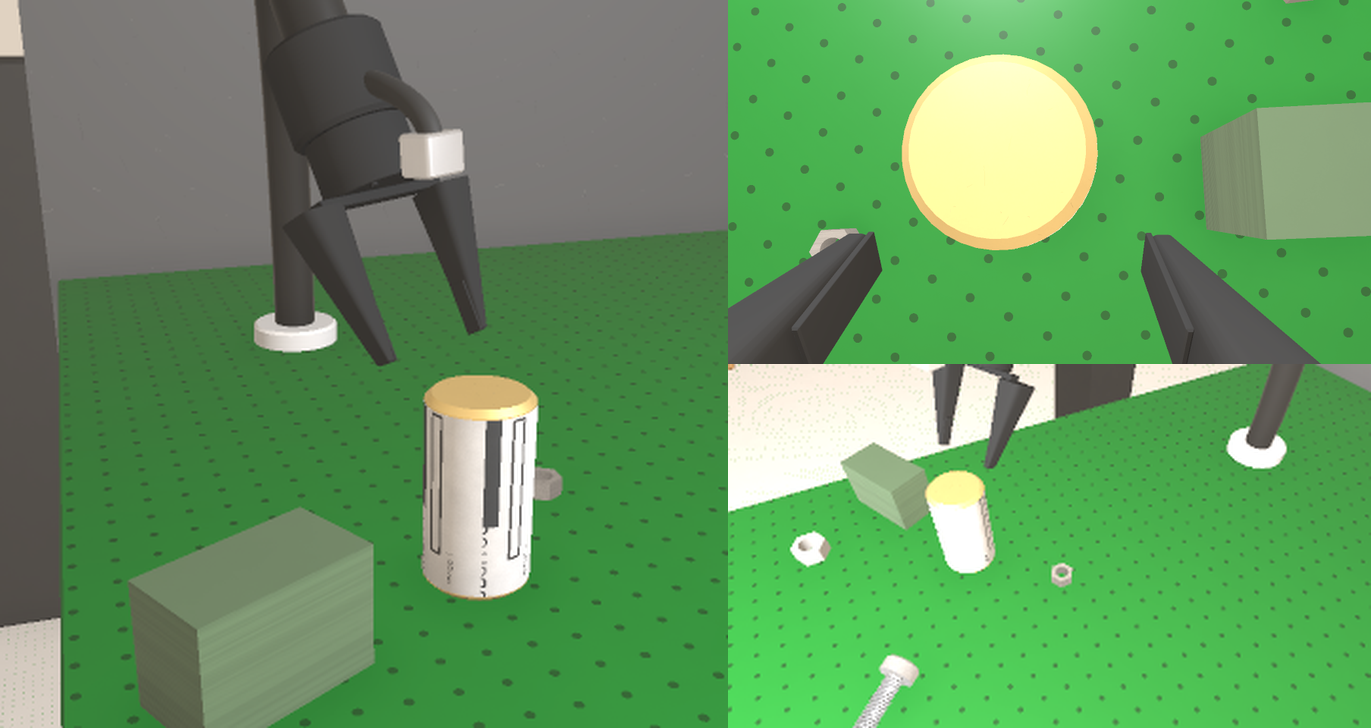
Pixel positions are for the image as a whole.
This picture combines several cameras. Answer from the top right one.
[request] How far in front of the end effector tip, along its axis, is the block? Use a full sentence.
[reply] The approach-axis offset between the TCP and the block is 7.1 centimetres.
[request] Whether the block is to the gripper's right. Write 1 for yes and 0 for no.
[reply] 1
